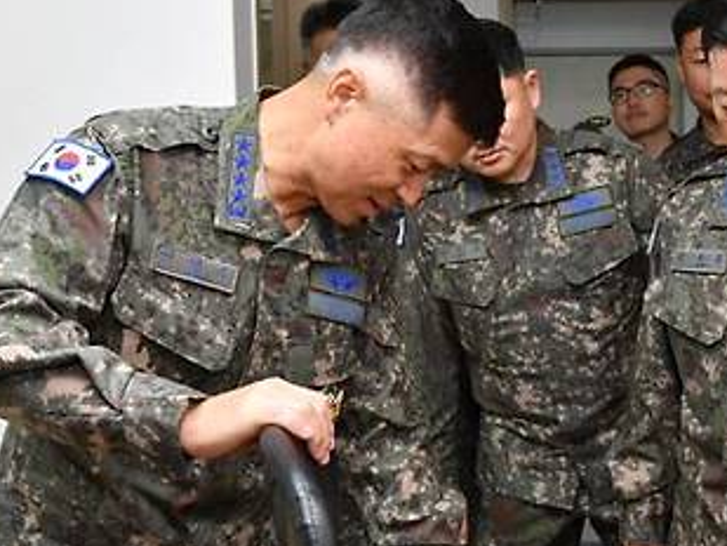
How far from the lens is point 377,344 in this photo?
149 centimetres

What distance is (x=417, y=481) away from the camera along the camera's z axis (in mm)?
1459

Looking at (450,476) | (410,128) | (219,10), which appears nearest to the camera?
(410,128)

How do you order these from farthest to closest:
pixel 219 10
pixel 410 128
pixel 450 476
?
pixel 450 476 > pixel 219 10 > pixel 410 128

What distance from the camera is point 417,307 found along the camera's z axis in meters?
2.45

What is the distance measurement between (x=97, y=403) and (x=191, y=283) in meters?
0.29

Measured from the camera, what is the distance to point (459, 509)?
4.74 feet

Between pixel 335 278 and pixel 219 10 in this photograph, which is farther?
pixel 219 10

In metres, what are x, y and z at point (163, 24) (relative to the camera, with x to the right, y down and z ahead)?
(-0.33, -0.42, 2.15)

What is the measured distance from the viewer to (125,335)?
1.32 metres

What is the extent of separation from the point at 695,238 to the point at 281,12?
1.77 metres

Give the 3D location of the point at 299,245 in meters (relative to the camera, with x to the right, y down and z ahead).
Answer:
(-0.07, -0.03, 1.37)

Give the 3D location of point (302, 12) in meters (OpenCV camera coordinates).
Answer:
(-0.15, -0.67, 3.25)

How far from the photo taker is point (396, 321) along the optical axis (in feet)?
4.98

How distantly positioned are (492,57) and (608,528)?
132 centimetres

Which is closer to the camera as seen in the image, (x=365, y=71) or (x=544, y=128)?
(x=365, y=71)

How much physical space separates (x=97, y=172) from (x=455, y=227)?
122 cm

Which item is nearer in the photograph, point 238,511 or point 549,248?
point 238,511

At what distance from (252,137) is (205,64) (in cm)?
79

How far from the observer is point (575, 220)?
7.62 ft

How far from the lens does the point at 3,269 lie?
115cm

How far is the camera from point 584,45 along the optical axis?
5547mm

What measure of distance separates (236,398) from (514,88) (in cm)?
135
